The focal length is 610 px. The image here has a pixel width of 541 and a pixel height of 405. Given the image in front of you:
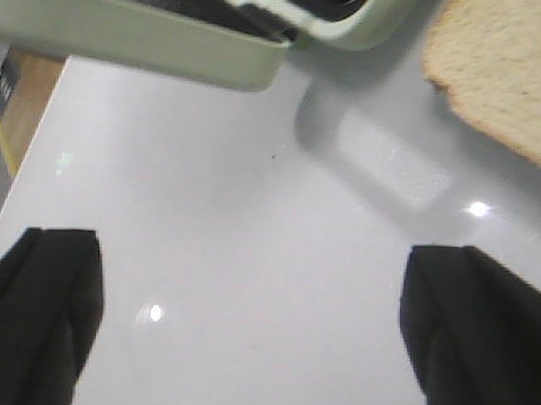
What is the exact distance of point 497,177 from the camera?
315 millimetres

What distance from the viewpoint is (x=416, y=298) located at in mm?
104

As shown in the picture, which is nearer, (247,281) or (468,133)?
(468,133)

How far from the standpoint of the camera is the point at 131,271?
557 mm

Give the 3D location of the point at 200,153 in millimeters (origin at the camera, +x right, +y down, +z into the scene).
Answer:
(-60, -41, 515)

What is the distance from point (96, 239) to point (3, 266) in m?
0.02

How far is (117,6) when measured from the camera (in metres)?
0.25

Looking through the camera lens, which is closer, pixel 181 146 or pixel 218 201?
pixel 218 201

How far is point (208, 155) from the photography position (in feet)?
1.66

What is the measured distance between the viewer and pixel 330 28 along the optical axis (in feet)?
1.11

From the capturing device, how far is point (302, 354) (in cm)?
38.6

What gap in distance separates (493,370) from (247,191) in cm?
37.8

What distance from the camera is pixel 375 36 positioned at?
340mm

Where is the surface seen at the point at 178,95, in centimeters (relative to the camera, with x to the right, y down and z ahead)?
(-8.6, -10.0, 56.4)

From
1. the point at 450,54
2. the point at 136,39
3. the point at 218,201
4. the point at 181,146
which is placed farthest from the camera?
the point at 181,146

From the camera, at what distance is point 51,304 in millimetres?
88

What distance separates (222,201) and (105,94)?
0.29 metres

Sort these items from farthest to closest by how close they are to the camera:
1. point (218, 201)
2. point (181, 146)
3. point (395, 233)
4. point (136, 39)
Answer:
point (181, 146) > point (218, 201) > point (395, 233) > point (136, 39)

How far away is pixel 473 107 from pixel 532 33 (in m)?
0.04

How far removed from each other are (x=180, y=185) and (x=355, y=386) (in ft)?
0.80

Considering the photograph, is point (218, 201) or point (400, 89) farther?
point (218, 201)

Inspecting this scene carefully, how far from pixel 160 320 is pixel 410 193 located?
0.823 ft

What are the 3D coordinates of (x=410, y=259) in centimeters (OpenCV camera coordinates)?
(2.4, 1.0, 10.7)
